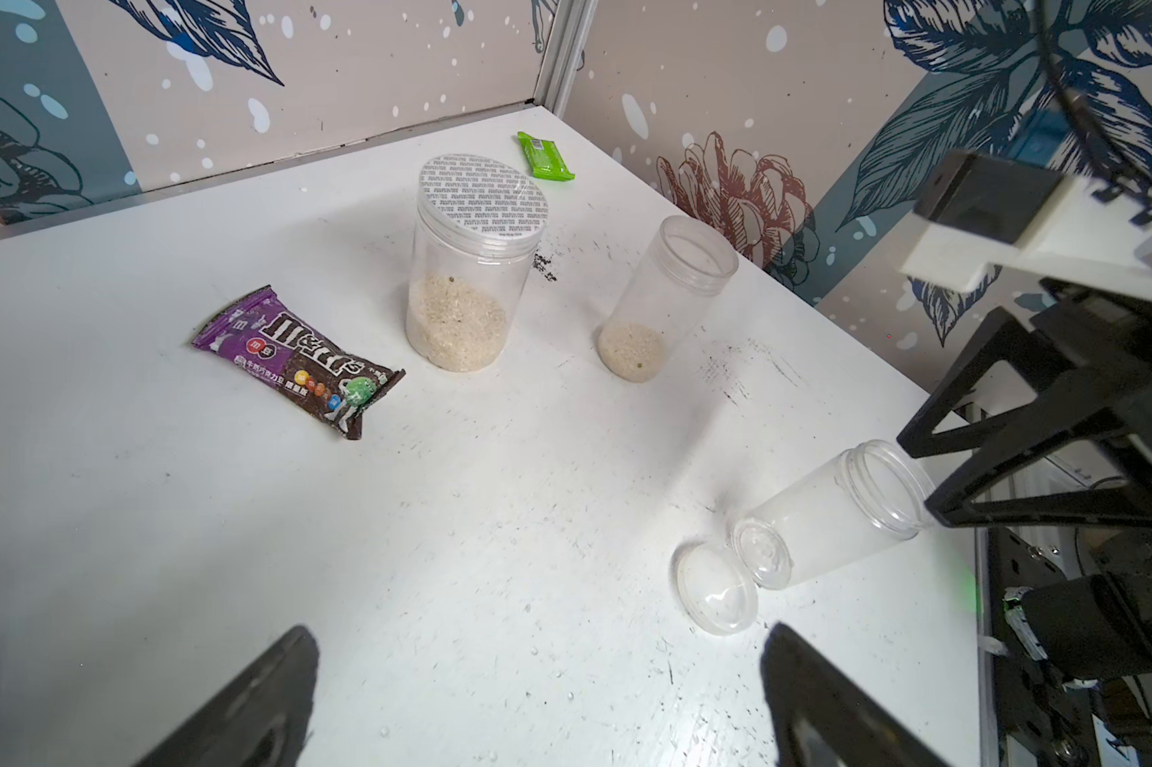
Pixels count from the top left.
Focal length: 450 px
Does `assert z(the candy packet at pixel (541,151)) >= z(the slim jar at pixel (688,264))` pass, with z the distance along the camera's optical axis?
yes
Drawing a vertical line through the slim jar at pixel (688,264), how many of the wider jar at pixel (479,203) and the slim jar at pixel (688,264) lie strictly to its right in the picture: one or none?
none
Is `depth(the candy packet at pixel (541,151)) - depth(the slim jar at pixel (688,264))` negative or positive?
positive
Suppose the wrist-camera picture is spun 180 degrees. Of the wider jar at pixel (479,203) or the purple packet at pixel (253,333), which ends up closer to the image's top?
the purple packet
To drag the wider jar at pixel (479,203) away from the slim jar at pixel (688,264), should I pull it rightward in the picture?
no
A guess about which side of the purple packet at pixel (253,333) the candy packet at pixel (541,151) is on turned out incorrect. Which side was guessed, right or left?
left
